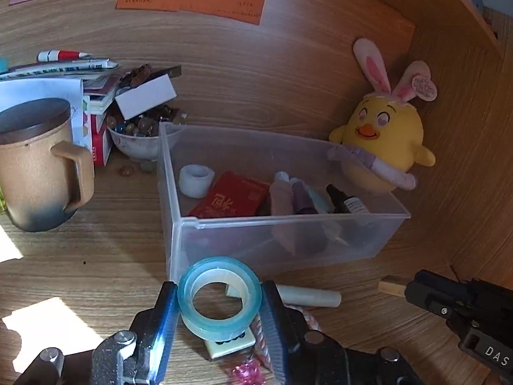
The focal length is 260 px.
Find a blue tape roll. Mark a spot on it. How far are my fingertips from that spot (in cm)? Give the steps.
Where the fingertips would meet: at (219, 290), depth ~ 13.1 cm
Blue tape roll: at (230, 271), depth ~ 12.4 cm
Ahead = object depth - fingertip depth = 12.4 - 13.1 = -0.7 cm
Right of the fingertips ~ 0.5 cm
Down from the fingertips ~ -1.1 cm
Total distance = sqrt(ahead**2 + right**2 + down**2) = sqrt((-0.7)**2 + 0.5**2 + (-1.1)**2) = 1.4 cm
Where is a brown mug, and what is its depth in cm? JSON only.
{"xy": [46, 174], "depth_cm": 18.2}
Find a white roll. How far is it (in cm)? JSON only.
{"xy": [195, 180], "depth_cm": 27.7}
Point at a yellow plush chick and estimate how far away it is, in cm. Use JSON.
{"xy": [384, 125], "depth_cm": 32.2}
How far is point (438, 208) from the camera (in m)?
0.33
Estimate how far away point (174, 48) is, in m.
0.30
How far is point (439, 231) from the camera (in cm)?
32.7
